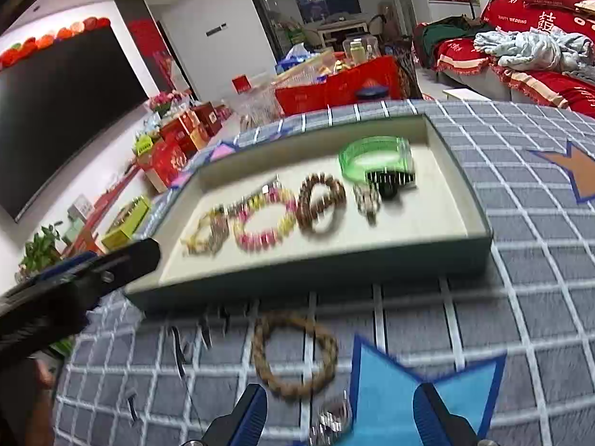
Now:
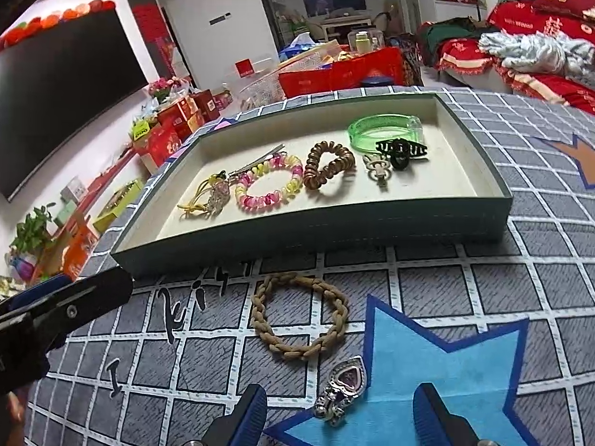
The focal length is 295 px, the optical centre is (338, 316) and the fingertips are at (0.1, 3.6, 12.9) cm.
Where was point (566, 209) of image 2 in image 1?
[555, 230]
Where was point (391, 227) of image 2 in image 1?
[378, 264]
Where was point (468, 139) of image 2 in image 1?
[455, 166]
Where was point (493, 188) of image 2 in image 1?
[476, 221]
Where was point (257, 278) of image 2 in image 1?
[256, 317]
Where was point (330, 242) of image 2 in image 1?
[322, 280]
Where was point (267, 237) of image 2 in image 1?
[264, 276]
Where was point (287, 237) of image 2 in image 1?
[282, 275]
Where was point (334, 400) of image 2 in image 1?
[324, 431]
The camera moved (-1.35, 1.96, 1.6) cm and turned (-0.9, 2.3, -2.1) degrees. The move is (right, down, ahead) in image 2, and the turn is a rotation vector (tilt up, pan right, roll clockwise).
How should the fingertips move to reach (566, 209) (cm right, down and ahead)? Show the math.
In image 1: (555, 230)
Lens distortion: too large to triangulate
Depth ~ 16.9 cm
Right of the camera ~ 18.0 cm
Down from the camera ~ -8.5 cm
From the fingertips = (right, down, depth) - fingertips = (18.0, -8.5, 16.9) - (0.1, 3.6, 12.9) = (17.9, -12.1, 4.0) cm
Is that point where the fingertips would close? no
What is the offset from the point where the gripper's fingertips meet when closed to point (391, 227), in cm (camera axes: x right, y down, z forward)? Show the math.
In image 1: (378, 264)
Lens distortion: too large to triangulate
Depth ~ 16.0 cm
Right of the camera ~ 3.0 cm
Down from the camera ~ -5.1 cm
From the fingertips = (right, down, depth) - fingertips = (3.0, -5.1, 16.0) - (0.1, 3.6, 12.9) = (2.9, -8.7, 3.1) cm
Is that point where the fingertips would close? no
